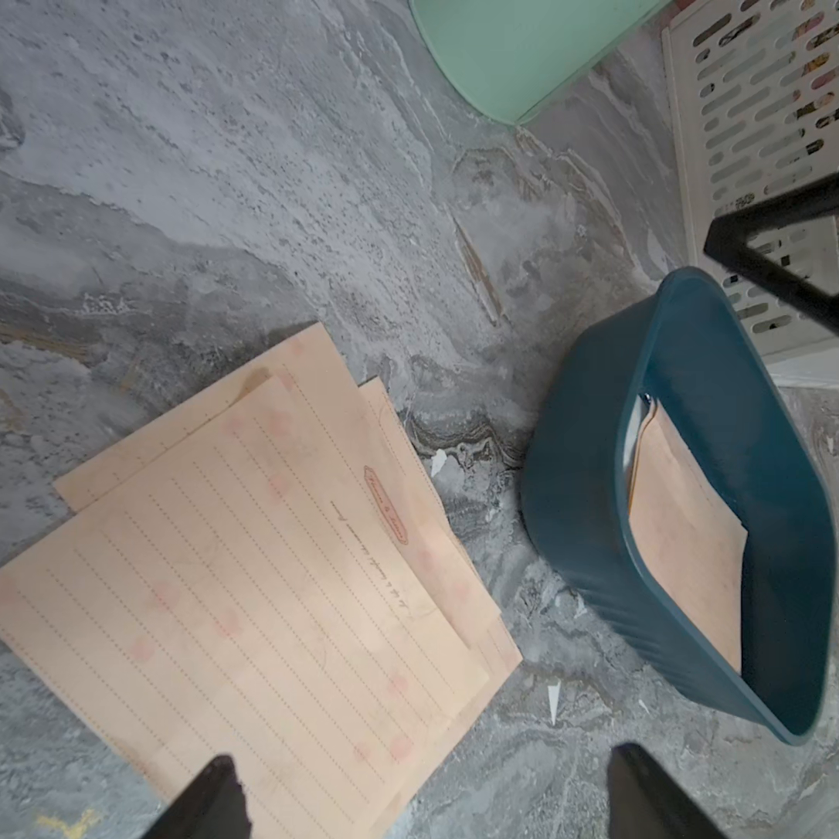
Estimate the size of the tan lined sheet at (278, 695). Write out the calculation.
Physical size ~ 14.1 cm
Edges: (123, 485), (370, 820)
Apparent size = sqrt((370 - 123)**2 + (820 - 485)**2) = 416 px
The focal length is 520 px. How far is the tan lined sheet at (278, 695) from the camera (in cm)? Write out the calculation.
Distance = focal length * physical size / apparent size = 520 * 14.1 / 416 = 17.6 cm
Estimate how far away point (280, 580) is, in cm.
18.3
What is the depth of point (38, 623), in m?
0.142
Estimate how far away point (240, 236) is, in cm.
18.6
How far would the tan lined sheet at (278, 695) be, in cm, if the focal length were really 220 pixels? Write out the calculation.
Distance = focal length * physical size / apparent size = 220 * 14.1 / 416 = 7.5 cm
